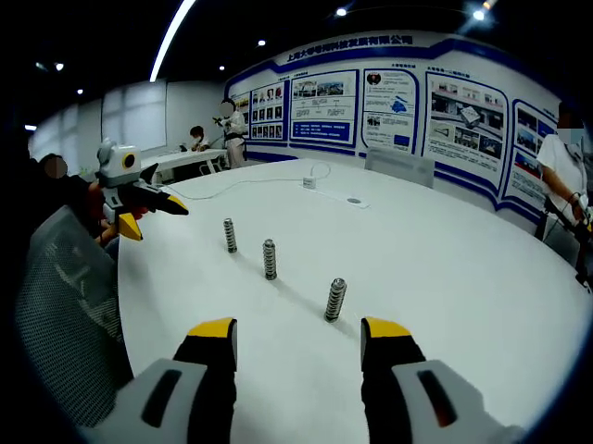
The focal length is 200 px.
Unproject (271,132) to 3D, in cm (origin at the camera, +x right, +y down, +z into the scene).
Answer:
(-51.3, -173.1, 318.2)

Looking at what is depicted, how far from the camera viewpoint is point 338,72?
191.2cm

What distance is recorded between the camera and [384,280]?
0.849ft

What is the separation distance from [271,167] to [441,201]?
2.700ft

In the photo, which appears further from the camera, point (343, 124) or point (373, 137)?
point (343, 124)

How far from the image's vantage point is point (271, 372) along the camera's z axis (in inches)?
5.62

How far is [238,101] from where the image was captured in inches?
139.86

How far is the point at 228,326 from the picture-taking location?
9.1 centimetres

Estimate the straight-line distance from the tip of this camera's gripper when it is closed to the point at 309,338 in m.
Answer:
0.075

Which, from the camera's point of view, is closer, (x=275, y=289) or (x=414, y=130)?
(x=275, y=289)

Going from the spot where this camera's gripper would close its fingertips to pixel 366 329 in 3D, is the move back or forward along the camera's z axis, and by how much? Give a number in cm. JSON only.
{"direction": "back", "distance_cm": 3.8}

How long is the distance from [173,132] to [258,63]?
8.052 ft

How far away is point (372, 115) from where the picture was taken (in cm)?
191.1

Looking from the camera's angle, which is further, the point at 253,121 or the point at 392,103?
the point at 253,121

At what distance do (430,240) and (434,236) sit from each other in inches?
1.42

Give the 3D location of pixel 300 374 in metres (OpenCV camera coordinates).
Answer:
(0.000, 0.133, 0.143)

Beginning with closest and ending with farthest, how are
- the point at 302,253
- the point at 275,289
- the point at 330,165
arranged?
1. the point at 275,289
2. the point at 302,253
3. the point at 330,165

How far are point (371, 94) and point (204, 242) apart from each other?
2397 mm

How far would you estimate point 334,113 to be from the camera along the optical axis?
223.5 cm

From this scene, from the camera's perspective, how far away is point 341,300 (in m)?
0.187

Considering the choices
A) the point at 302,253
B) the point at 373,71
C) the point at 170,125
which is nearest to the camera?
the point at 302,253

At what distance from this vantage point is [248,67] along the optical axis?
2.985m

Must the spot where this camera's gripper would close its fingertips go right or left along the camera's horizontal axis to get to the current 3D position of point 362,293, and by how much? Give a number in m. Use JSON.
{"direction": "right", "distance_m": 0.078}

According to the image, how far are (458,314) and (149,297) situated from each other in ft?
1.404

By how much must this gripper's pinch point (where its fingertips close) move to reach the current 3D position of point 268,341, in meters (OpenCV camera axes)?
(-0.037, 0.053, 0.048)

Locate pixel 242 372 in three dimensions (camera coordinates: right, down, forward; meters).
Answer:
(-0.054, 0.133, 0.139)

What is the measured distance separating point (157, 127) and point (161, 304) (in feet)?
15.832
